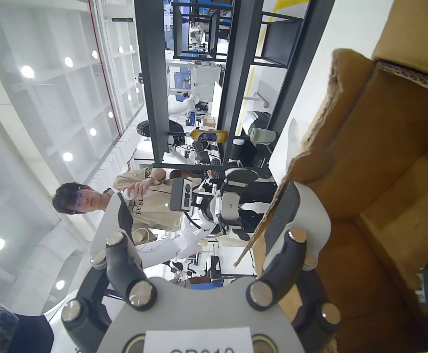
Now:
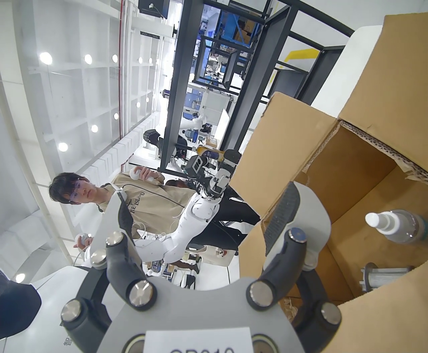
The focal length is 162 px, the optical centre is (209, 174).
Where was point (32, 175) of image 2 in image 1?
[46, 190]
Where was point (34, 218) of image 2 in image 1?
[59, 228]
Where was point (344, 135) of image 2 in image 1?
[383, 86]
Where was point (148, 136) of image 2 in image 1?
[142, 129]
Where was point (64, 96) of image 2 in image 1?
[54, 106]
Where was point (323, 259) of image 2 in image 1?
[359, 258]
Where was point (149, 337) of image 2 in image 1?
on the gripper
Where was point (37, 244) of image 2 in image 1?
[68, 251]
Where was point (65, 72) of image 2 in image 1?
[49, 81]
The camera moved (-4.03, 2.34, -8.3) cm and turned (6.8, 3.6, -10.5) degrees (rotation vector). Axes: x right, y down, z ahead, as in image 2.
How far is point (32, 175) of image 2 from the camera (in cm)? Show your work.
Same point in image 1: (46, 190)
Lens distortion: too large to triangulate
Depth by eye ≈ 275.2 cm
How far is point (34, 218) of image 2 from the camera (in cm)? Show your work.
Same point in image 1: (59, 228)
Lens distortion: too large to triangulate
Depth by eye ≈ 295.3 cm
